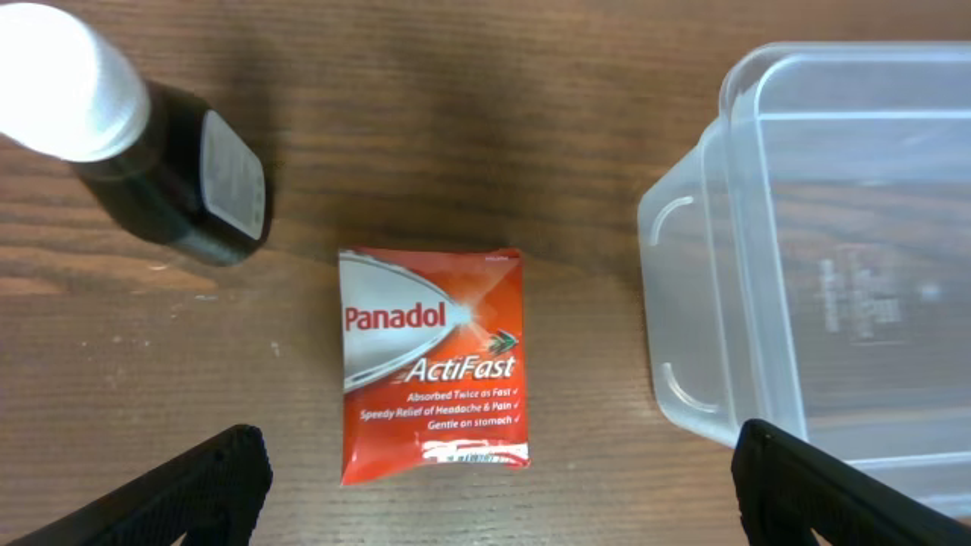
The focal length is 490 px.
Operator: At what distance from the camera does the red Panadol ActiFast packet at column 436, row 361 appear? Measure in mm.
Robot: about 177 mm
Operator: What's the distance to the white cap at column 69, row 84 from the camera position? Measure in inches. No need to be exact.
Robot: about 4 in
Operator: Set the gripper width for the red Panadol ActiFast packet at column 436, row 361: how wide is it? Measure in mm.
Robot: about 65 mm
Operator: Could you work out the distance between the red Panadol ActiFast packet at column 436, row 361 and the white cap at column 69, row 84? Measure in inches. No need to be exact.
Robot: about 5 in
